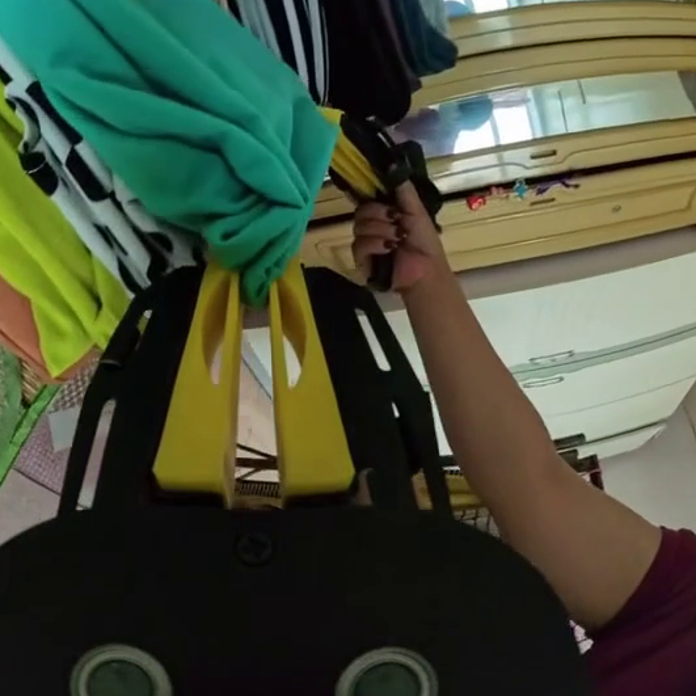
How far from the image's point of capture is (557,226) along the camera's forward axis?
1536 mm

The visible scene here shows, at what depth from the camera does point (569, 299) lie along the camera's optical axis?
180.6cm

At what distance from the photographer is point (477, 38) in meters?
1.000

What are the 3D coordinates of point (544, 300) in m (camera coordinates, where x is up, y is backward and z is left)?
(0.197, -1.816, -1.032)

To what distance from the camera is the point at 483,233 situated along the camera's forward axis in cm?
157.3

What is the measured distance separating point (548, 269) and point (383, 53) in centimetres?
159.2

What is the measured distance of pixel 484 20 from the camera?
0.944 m

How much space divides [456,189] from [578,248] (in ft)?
2.600

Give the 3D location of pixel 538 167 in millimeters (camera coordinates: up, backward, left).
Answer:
(665, -1296, -805)

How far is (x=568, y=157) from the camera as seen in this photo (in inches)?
49.71

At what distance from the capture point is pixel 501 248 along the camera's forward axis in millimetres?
1659

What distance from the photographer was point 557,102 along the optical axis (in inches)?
44.98

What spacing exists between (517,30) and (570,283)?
3.887 ft

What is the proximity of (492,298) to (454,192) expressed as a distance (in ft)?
2.016

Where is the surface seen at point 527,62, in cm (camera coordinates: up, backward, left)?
(98.5, -104.7, -75.0)

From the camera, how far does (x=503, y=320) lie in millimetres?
1937
